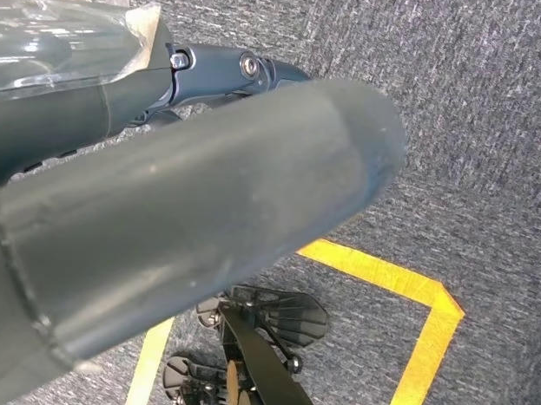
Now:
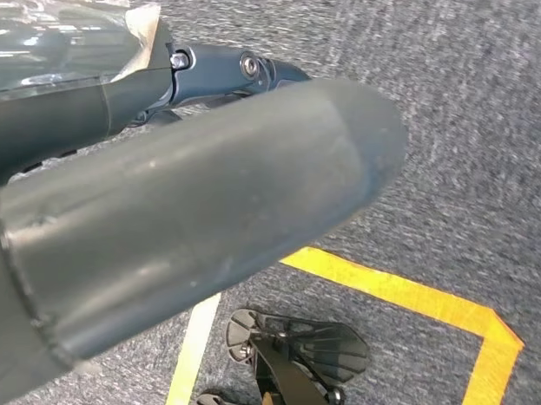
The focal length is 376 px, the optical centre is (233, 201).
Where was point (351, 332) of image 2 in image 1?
[313, 302]
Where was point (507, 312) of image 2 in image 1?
[453, 285]
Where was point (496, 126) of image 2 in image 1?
[459, 111]
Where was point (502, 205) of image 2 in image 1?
[458, 187]
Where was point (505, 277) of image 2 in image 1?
[455, 254]
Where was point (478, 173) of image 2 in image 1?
[439, 157]
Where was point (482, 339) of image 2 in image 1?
[430, 309]
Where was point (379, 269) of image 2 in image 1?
[343, 244]
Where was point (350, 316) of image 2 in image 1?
[313, 287]
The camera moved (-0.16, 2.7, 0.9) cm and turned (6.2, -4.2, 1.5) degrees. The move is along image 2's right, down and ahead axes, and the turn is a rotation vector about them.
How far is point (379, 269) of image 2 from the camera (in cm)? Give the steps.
In image 1: (343, 244)
Lens distortion: small
With the camera's turn undone = (343, 244) rotated by (-6.2, 4.2, -1.5) degrees = (378, 284)
Shift in y = 284 - 269 = 15 px
Pixels from centre = 284 - 201 = 83 px
Depth = (focal length × move down - pixels from centre × move ahead) / shift = (376 × 2.7 - 83 × 0.9) / 15 = (1015.2 - 74.7) / 15 = 940.5 / 15 = 62.7 cm
